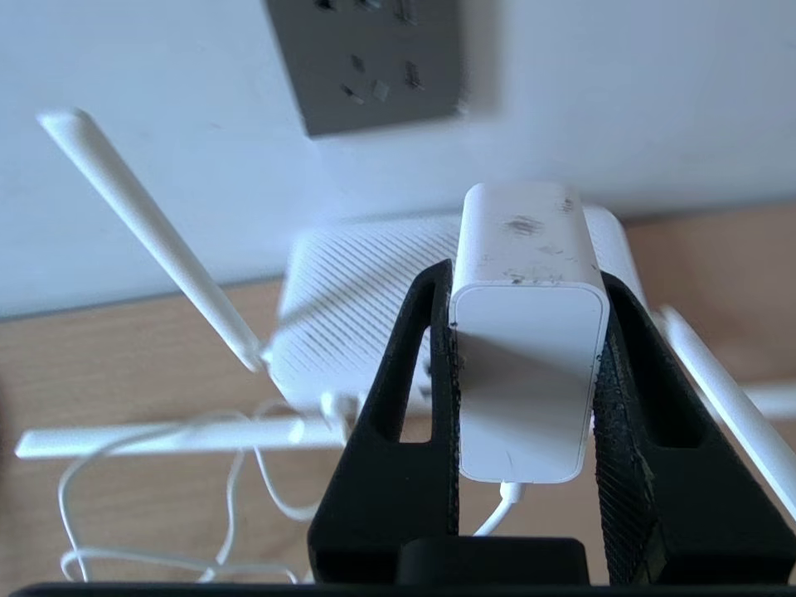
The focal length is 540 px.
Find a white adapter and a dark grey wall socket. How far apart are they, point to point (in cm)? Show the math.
White adapter: pixel (528, 299), depth ≈ 9.9 cm
Dark grey wall socket: pixel (370, 50), depth ≈ 24.9 cm
Offset in the image plane ≈ 13.1 cm
Depth offset = 24.9 − 9.9 = 15.0 cm
Straight-line distance = √(offset in the image plane² + depth offset²) = √(13.1² + 15.0²) = 19.9 cm
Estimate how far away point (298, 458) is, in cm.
30.0
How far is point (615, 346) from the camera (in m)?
0.098
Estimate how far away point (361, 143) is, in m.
0.298
